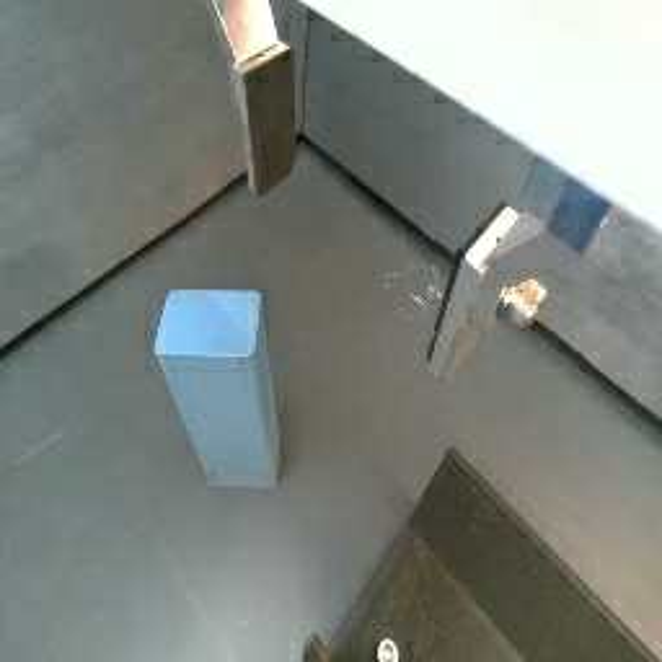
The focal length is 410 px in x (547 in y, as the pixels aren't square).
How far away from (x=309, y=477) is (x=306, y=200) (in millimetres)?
191

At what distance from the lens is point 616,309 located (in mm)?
259

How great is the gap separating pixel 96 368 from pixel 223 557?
136 mm

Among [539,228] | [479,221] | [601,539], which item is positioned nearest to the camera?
[539,228]

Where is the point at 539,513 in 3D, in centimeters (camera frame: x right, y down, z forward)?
(12.4, 7.7, 23.0)

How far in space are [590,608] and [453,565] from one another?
2.33 inches

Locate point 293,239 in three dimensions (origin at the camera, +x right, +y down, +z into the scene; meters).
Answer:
(-0.025, -0.058, 0.333)

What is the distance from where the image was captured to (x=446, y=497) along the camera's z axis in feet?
0.683

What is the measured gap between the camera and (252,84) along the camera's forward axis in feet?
0.473

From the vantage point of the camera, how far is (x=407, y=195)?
334 mm

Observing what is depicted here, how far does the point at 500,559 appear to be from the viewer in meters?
0.195

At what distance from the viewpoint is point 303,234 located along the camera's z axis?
1.103 ft

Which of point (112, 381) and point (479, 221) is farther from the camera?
point (479, 221)

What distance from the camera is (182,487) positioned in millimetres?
237

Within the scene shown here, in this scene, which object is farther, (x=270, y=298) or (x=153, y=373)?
(x=270, y=298)

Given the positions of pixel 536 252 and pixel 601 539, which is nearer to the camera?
pixel 536 252

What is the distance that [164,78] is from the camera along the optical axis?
12.63 inches

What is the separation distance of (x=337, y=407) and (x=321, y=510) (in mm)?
52

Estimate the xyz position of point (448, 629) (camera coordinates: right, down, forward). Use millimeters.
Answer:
(61, 109, 197)

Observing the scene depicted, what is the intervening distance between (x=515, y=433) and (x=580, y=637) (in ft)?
0.307

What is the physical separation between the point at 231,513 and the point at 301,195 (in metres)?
0.215

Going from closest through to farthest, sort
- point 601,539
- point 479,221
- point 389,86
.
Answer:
point 601,539 < point 479,221 < point 389,86

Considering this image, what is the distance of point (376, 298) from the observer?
304 mm
